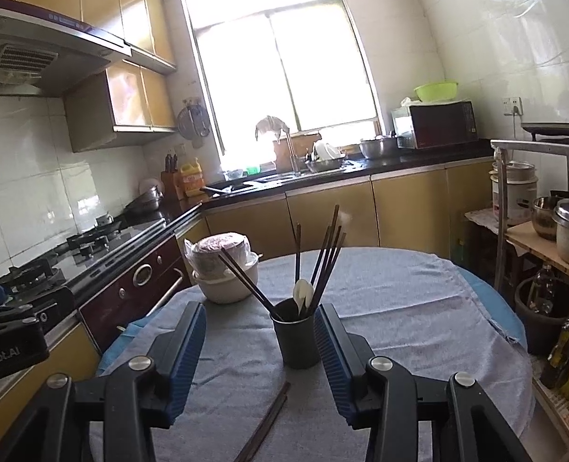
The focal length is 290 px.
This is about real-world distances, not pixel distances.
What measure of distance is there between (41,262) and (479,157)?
1919 mm

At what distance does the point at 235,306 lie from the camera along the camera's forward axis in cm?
70.7

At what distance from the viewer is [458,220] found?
1352mm

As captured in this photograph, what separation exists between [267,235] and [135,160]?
1117 mm

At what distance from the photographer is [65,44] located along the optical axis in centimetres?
65.5

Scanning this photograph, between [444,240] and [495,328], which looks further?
[444,240]

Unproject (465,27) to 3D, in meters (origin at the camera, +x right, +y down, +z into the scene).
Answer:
(1.112, -1.192, 1.148)

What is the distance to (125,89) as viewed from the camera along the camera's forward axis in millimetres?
1237

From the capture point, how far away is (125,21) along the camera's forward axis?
1066mm

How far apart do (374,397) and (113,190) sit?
178.8cm

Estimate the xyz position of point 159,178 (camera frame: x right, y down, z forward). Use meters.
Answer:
(-0.899, -0.383, 1.941)

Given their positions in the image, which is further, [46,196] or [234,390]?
[46,196]

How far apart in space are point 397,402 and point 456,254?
1.611 meters

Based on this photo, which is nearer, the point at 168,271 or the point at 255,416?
the point at 255,416

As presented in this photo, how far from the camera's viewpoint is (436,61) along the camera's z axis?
5.296ft

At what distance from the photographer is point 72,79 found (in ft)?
3.170

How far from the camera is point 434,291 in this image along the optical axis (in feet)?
1.860

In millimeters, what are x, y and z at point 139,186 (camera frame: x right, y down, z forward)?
(-979, -307, 1777)

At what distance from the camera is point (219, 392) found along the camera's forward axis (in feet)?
1.391

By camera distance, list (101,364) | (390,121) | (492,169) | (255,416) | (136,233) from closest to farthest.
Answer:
(255,416), (101,364), (136,233), (492,169), (390,121)

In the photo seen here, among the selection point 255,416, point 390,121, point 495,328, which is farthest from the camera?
point 390,121

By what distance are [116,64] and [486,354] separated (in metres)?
1.782

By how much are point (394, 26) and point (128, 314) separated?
226.0 centimetres
